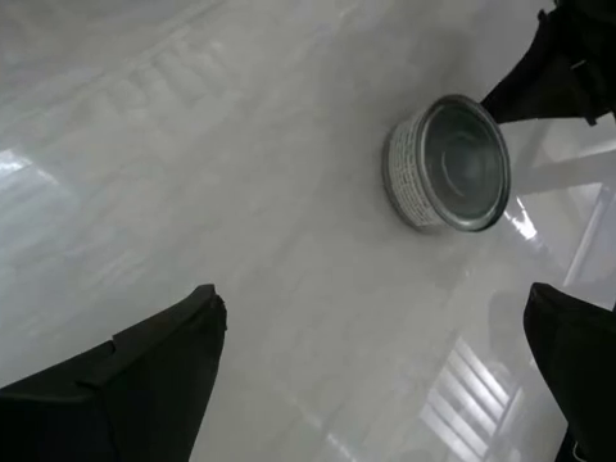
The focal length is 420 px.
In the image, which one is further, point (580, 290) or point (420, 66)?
point (580, 290)

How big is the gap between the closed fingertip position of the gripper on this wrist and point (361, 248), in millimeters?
137

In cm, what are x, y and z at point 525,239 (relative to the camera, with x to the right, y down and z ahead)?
(17.8, 0.7, 32.7)

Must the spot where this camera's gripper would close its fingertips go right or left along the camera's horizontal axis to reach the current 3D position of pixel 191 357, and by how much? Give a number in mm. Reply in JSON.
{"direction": "left", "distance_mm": 41}

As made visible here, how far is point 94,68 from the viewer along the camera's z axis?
18.3cm

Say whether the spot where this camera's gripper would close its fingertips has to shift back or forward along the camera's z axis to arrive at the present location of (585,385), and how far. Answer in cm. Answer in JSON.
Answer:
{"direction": "back", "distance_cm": 3.0}

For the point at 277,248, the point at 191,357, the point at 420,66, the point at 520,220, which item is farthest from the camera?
the point at 520,220

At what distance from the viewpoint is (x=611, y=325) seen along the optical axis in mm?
75

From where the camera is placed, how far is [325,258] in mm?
231

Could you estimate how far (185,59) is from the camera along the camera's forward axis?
7.99 inches

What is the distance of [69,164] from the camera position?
17.5 cm

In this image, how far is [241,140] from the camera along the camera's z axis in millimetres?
213

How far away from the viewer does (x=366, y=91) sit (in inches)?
10.13

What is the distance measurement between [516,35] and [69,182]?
0.359 m

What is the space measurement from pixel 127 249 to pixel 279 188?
0.079 m

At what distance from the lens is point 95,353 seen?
71mm

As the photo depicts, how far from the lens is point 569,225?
36.3 cm

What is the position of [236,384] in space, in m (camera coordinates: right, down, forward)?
(-0.034, 0.073, 0.200)

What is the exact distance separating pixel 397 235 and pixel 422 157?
5.4 cm

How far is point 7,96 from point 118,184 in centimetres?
5.0

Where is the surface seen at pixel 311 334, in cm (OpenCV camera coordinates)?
(0.2, 5.5, 22.2)

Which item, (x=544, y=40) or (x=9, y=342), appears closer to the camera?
(x=9, y=342)

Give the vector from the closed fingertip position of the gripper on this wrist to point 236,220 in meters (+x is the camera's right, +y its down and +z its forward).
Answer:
(-0.052, -0.025, 0.100)

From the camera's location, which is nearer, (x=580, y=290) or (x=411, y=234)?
(x=411, y=234)

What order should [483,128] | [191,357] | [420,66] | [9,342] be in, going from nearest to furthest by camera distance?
[191,357]
[9,342]
[483,128]
[420,66]

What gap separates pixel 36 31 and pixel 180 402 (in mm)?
169
